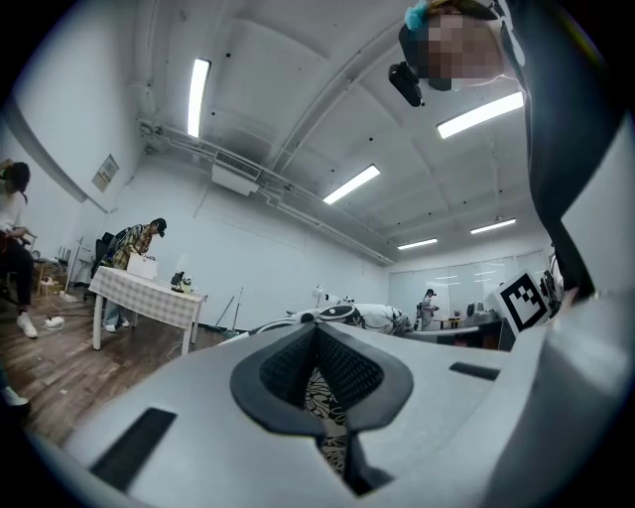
What's the distance to the point at [233, 212] from the camera position?
Options: 167 cm | 301 cm | 541 cm | 976 cm
301 cm
How far does the camera sit from the point at [222, 340]?
Options: 203 cm | 61 cm | 111 cm
203 cm
From the camera's point of view, is the point at [411, 259] more than 320 cm away?
Options: No | Yes
Yes
How much distance separates the camera from the point at [430, 286]?
Options: 105 cm | 427 cm | 212 cm
427 cm
How far from the point at [430, 286] is the point at [222, 340]?
Options: 584 cm | 300 cm | 79 cm | 154 cm
584 cm
In terms of distance from the camera, does the point at [379, 150] exceed the point at [441, 314]?
Options: Yes | No
No
please estimate depth for the point at [221, 315]
Options: 252 cm | 514 cm
252 cm
